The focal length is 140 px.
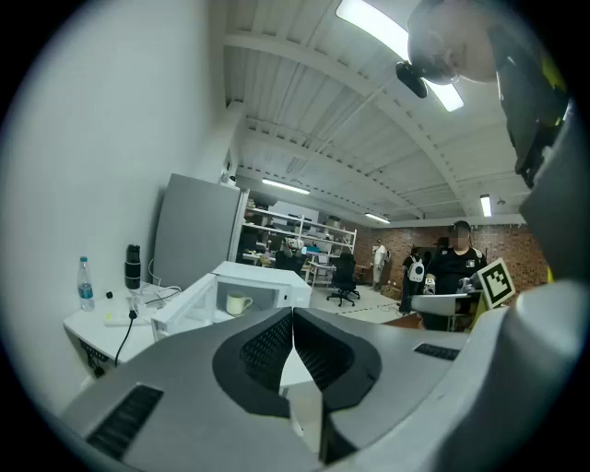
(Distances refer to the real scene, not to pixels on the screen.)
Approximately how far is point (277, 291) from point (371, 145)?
2.532 metres

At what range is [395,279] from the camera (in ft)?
10.956

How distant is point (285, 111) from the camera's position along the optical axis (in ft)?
5.207

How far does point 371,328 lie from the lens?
2.46 inches

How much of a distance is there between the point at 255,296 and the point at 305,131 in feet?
7.876

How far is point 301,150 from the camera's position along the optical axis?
228.5 centimetres

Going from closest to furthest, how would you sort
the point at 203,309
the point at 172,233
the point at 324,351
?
the point at 324,351
the point at 203,309
the point at 172,233

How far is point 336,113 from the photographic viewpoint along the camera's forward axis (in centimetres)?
148.2

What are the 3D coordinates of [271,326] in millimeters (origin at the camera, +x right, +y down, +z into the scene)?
(-13, 53, 74)

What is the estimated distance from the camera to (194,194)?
80.6 cm

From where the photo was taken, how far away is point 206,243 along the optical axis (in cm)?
85.0

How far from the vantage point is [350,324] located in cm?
7.0

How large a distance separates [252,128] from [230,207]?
78.88 inches

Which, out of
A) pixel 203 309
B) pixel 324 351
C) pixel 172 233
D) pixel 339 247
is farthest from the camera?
pixel 339 247

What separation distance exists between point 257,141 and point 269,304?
2.487 meters

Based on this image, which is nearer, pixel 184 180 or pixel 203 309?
pixel 203 309

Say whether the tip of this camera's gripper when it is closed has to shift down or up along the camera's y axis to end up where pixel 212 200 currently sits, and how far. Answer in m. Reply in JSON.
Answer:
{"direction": "up", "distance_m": 0.304}

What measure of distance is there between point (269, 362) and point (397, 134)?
260.7 centimetres

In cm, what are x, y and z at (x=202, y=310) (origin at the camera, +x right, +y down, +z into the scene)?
(-38.1, 30.6, 48.3)

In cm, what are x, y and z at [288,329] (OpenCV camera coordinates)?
(-0.4, 6.9, 9.2)

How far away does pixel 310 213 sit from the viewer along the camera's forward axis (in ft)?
13.404

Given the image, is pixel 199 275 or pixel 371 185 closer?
pixel 199 275

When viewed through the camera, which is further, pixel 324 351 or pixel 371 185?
pixel 371 185

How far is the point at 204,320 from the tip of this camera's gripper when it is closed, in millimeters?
626

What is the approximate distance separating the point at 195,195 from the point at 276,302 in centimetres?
84.8

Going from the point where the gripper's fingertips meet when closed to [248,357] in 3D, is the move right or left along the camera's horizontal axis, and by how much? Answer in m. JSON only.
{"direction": "left", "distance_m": 0.030}

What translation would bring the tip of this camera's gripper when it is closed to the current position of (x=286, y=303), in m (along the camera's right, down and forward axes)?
(-0.043, 0.259, 0.506)
